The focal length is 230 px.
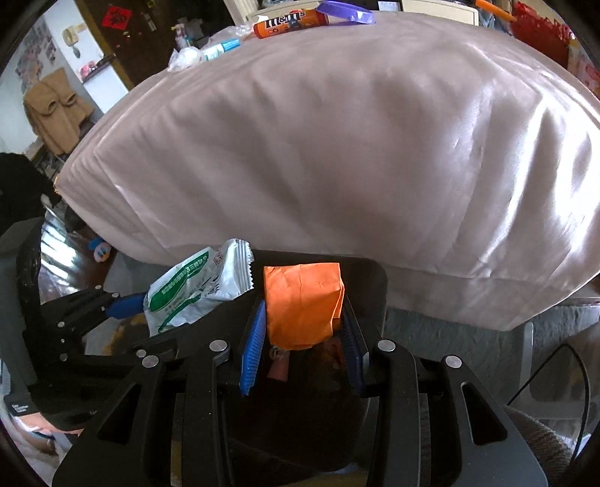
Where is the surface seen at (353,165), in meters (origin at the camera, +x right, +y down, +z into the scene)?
(0.032, -0.048, 0.128)

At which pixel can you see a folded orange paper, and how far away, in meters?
(303, 304), 0.107 meters

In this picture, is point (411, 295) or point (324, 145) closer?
point (324, 145)

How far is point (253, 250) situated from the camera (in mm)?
239

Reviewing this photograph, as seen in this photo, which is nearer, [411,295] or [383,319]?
[383,319]

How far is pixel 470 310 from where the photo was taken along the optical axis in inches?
8.17

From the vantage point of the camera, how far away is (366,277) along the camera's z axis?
0.192m

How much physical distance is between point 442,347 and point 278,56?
0.438 meters

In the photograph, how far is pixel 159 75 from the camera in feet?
1.270

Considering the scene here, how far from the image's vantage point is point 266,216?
0.200m

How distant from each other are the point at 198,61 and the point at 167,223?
0.753 feet

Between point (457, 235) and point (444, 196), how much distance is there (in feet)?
0.131

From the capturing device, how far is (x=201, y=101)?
118mm

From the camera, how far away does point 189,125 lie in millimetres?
133

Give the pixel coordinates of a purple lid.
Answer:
(346, 14)

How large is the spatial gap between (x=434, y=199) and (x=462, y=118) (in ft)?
0.189

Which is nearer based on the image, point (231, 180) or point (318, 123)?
point (318, 123)

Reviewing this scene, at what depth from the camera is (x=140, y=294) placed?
159 millimetres

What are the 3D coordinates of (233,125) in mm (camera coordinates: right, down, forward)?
(-41, -76, 127)
